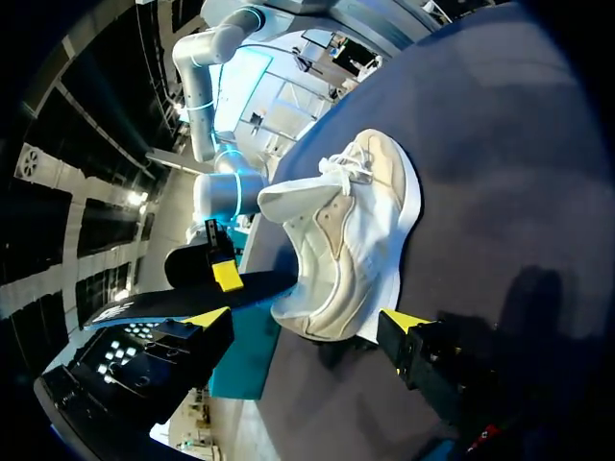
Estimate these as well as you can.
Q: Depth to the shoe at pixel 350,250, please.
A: Approximately 0.6 ft.
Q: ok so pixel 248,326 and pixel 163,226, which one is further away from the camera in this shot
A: Pixel 163,226.
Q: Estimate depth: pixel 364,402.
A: Approximately 0.6 ft.
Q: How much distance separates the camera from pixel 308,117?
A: Approximately 10.1 ft.
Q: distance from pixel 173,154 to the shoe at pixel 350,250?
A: Approximately 24.8 ft.
